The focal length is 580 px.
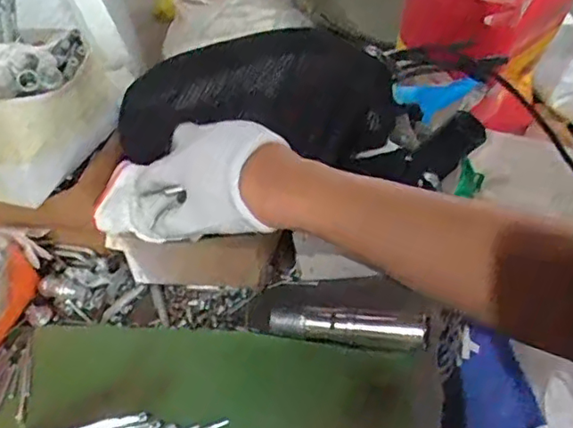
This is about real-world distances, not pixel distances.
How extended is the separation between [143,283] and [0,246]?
0.451 ft

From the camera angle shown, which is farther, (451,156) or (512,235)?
(451,156)

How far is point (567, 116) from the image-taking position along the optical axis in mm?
1221

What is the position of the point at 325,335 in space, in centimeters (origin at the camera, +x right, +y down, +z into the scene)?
(3.1, 9.7, 46.5)

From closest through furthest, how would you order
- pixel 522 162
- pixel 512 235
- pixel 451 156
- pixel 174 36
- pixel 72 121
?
pixel 512 235, pixel 72 121, pixel 451 156, pixel 522 162, pixel 174 36

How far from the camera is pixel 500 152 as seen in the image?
1074 mm

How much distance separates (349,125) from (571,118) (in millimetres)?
894

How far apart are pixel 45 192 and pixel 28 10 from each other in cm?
100.6

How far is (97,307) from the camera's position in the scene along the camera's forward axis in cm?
53.7

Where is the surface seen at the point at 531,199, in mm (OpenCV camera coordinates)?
(457, -27, 1115)

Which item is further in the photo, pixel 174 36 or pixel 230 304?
pixel 174 36

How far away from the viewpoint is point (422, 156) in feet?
1.84

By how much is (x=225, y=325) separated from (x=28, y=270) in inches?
7.79

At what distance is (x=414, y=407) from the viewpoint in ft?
1.40

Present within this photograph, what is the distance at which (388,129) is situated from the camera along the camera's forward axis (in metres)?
0.53

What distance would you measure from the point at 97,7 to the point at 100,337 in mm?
1071

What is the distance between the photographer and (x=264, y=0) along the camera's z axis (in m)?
1.58

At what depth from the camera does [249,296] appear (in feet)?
1.71

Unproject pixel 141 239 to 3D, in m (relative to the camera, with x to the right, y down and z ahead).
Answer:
(-0.122, 0.022, 0.482)

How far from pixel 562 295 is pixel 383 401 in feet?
0.48

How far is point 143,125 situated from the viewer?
54.7 centimetres

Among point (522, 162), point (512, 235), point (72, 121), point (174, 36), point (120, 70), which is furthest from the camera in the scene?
point (174, 36)

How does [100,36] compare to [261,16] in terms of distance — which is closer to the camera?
[100,36]
